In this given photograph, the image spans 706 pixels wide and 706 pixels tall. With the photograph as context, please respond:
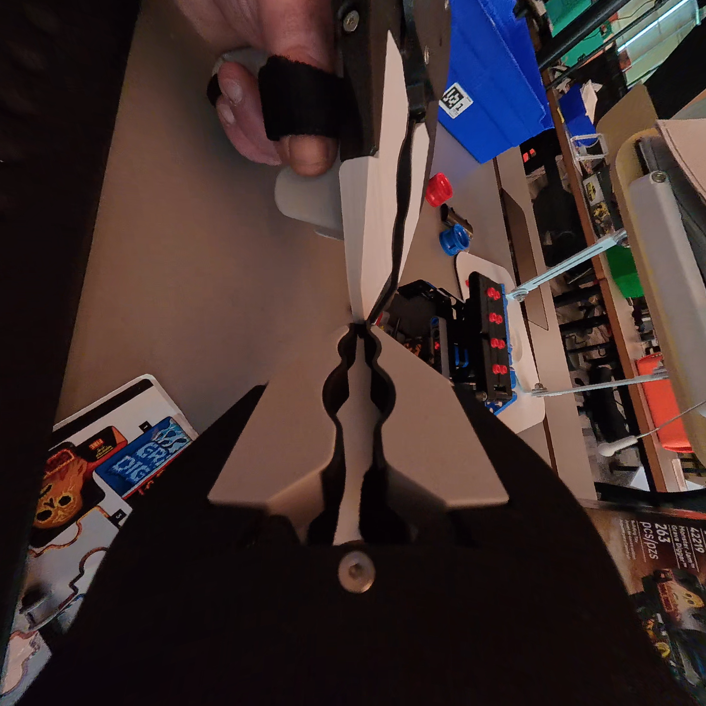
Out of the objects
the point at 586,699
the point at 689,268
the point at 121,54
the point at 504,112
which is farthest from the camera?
the point at 504,112

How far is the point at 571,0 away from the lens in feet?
6.871

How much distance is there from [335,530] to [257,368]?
0.107 metres

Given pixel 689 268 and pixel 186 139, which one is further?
pixel 689 268

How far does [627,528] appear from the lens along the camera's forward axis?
26.0cm

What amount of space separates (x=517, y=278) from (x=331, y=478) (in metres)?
0.540

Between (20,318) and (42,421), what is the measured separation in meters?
0.036

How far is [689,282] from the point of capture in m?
0.239

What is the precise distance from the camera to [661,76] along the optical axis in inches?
57.39

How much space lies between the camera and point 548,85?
1.751 metres

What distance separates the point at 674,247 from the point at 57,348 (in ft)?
1.325

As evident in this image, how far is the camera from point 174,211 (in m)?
0.169

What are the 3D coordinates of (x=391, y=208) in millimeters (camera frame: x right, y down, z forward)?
(16, -60, 130)

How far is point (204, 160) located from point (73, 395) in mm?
146

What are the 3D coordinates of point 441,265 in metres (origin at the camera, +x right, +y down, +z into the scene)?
(0.100, -0.097, 0.347)

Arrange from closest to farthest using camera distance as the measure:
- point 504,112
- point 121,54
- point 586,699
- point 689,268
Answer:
point 586,699 → point 121,54 → point 689,268 → point 504,112

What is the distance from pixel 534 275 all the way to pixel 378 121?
1.852ft

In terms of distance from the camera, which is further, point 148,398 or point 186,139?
point 186,139

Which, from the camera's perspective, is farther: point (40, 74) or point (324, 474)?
point (40, 74)

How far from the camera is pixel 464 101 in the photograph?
403mm

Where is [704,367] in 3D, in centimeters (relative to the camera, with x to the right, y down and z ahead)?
(26.6, 1.1, 22.9)

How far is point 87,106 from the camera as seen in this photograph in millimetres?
140

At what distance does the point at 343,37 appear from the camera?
0.334ft
